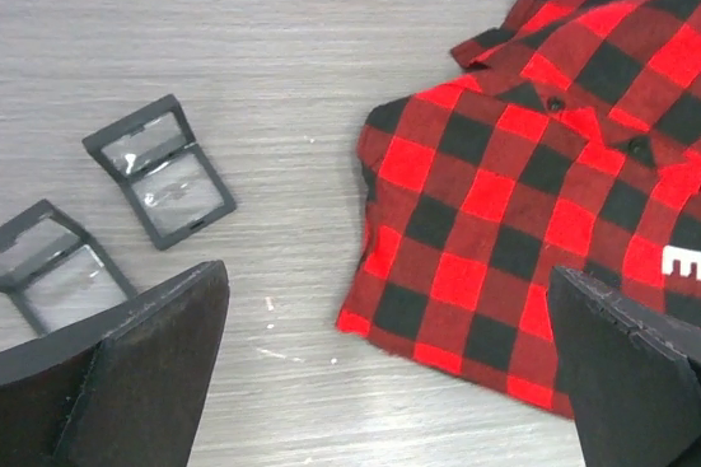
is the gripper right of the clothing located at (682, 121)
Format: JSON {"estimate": false}
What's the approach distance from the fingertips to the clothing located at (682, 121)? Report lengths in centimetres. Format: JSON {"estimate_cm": 26.5}
